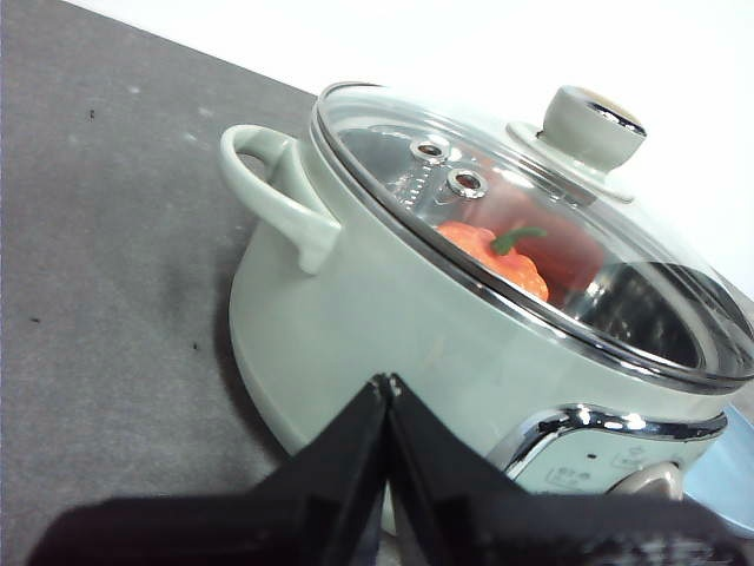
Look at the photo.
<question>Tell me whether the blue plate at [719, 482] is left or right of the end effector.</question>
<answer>With the gripper as reference, the blue plate at [719, 482] sits to the right.</answer>
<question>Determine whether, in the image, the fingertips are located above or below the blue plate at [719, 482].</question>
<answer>The fingertips appear above the blue plate at [719, 482] in the image.</answer>
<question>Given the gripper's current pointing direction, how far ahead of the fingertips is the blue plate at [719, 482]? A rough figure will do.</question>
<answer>Counting only the direction the gripper points, the blue plate at [719, 482] is ahead of the jaw tips by 22 cm.</answer>
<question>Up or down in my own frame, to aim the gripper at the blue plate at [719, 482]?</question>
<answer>In the gripper's frame, pointing straight at the blue plate at [719, 482] requires the gripper to move down.</answer>
